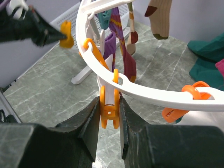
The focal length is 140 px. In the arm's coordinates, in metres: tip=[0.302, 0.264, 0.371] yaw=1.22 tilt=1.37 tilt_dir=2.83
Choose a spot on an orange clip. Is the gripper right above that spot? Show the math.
Orange clip: pixel (109, 108)
Where the gripper would land: (109, 100)
Error right in the image ≈ 0.003 m
Error up in the image ≈ -0.013 m
Image right, in the arm's axes = (cos(yaw), sin(yaw)) = (cos(1.22), sin(1.22)) = (0.344, 0.939)
Image up, in the arm's axes = (-sin(yaw), cos(yaw)) = (-0.939, 0.344)
Move = error right × image right + error up × image up = 0.003 × (0.344, 0.939) + (-0.013) × (-0.939, 0.344) = (0.013, -0.002) m
Target = tip + move = (0.302, 0.264) + (0.013, -0.002) = (0.315, 0.262) m
Distance to move = √(0.013² + (-0.002)²) = 0.013 m
Lined up (within 0.02 m)? 0.013 < 0.02, so yes
